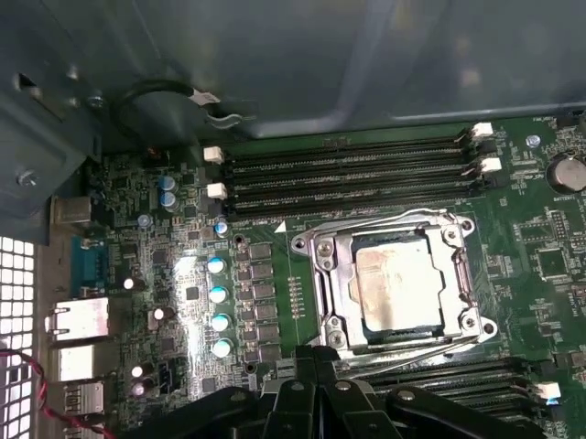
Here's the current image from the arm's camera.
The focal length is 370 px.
- measured depth of the point at <292, 71>: 158 mm
- the point at <380, 125> / the point at <383, 34> distance: 76 mm
- lens-to-point at <147, 262> distance: 192 mm
